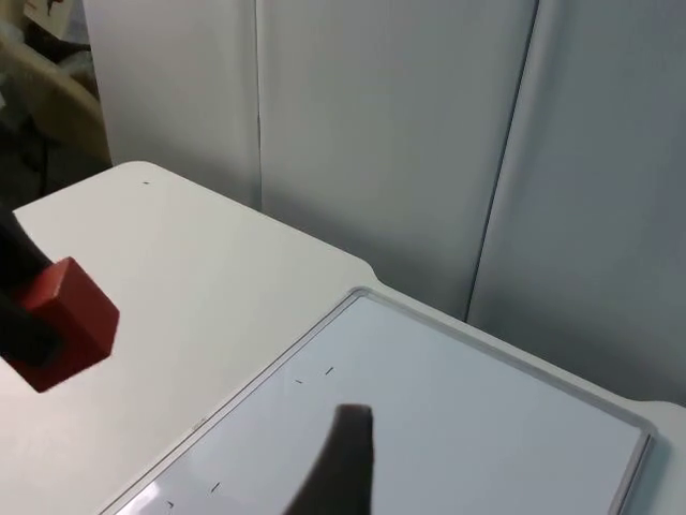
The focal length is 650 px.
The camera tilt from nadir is 55 degrees.
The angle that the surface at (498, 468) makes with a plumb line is 89 degrees.
